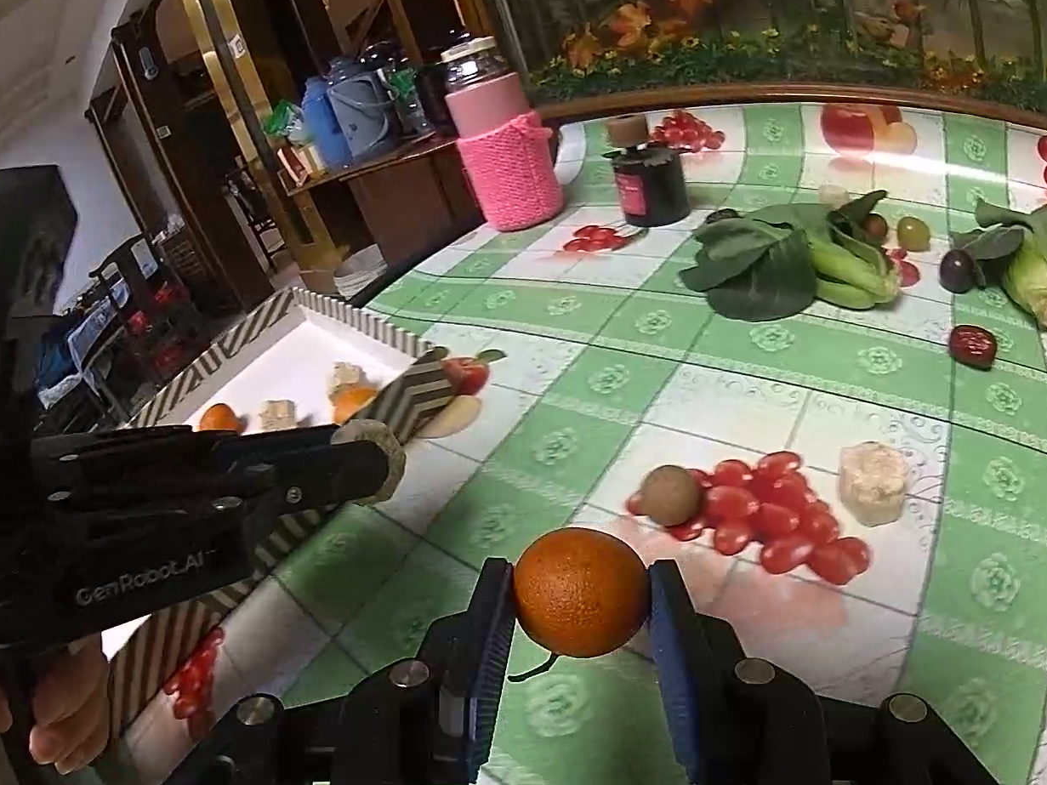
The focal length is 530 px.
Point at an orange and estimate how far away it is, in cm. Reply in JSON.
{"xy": [581, 592], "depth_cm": 10.1}
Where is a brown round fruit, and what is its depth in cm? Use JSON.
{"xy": [671, 495], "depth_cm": 18.0}
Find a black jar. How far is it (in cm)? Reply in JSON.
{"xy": [650, 189], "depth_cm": 36.7}
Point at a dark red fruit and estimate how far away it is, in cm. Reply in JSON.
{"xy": [975, 345], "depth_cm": 19.2}
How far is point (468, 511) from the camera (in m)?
0.223
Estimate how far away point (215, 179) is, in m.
2.642
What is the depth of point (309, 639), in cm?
18.9
